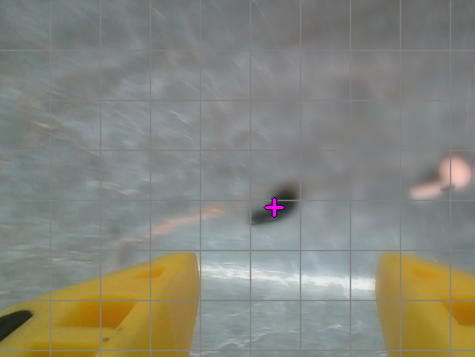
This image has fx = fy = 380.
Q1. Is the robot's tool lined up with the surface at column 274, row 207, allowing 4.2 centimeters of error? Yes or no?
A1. No

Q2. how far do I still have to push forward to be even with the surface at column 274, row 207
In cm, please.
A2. 11.1 centimeters

